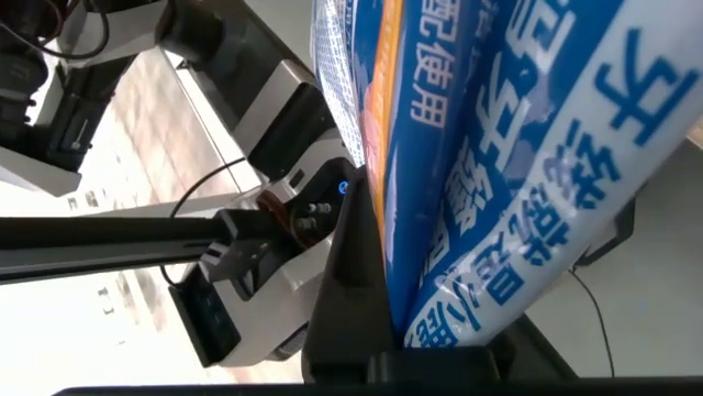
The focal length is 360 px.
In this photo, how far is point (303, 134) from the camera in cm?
54.2

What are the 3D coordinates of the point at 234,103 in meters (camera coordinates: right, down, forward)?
(-0.195, -0.157, 0.598)

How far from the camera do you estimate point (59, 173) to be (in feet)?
1.865

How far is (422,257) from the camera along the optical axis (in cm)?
6.7

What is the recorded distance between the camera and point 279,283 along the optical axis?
45.2 centimetres

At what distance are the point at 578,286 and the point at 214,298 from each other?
2.717ft

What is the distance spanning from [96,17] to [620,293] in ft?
3.851

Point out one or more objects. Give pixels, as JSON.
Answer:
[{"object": "pouch", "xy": [495, 110]}]

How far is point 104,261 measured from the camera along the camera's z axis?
0.957 ft

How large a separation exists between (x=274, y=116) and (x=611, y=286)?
2.952ft

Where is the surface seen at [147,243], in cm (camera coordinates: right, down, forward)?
(-17.9, 4.0, 31.4)

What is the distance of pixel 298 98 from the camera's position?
52.9cm

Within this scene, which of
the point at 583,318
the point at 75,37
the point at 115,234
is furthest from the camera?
the point at 583,318

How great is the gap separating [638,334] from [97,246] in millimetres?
1099

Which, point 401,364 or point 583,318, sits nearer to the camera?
point 401,364

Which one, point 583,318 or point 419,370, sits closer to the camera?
point 419,370

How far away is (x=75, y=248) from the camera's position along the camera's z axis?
0.881 ft

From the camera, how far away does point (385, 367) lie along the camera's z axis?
0.062 metres
